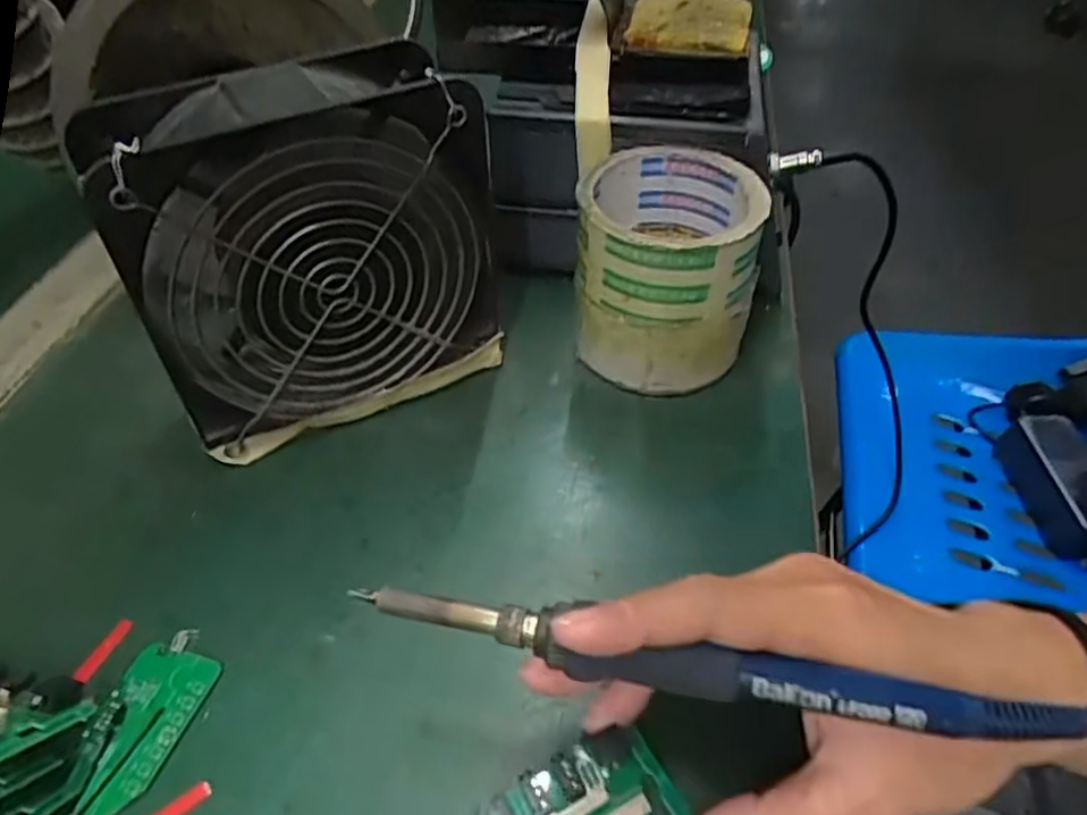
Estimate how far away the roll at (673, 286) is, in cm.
37.3
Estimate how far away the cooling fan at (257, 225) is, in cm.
33.1
